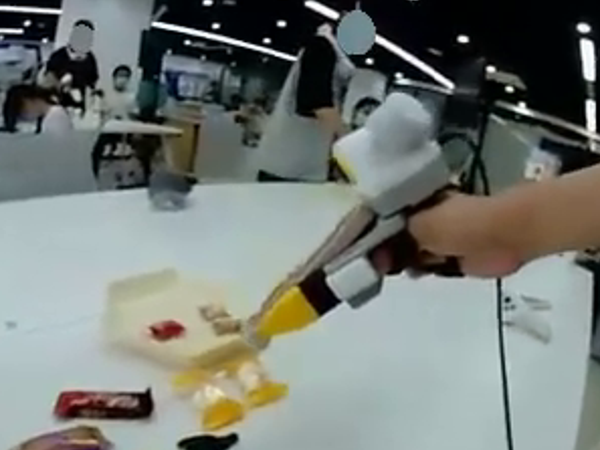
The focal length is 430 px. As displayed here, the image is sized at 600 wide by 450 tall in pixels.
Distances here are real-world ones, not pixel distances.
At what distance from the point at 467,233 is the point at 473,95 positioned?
1991mm

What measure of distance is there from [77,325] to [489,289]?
2.806 ft

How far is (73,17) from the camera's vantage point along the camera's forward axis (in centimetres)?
461.1

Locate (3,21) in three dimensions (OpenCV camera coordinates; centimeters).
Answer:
(-395.6, -305.3, 438.6)

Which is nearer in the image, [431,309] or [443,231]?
[443,231]

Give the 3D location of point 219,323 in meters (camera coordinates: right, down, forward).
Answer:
(-0.103, 0.125, 0.530)

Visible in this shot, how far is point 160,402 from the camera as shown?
372 millimetres

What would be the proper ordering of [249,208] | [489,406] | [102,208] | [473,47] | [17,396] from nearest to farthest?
[17,396] < [489,406] < [102,208] < [249,208] < [473,47]

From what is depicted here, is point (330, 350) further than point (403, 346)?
No

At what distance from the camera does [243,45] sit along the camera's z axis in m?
5.594

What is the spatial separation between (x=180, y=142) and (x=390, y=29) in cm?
313.2

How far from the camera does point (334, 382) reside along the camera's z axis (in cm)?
46.6

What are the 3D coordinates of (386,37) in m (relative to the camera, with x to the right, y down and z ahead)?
(1.207, -2.667, 5.532)

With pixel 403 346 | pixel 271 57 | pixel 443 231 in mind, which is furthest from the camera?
pixel 271 57

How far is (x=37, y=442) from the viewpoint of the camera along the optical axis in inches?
10.27

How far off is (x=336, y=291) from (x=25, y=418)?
299 millimetres

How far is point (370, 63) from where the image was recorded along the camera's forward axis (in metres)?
6.001

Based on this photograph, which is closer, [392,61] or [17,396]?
[17,396]

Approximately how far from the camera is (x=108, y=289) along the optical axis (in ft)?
1.649

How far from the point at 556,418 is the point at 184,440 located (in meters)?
0.479

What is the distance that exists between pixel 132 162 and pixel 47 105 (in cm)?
195.4

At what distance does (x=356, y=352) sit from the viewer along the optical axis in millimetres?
542

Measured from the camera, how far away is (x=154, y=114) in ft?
12.921
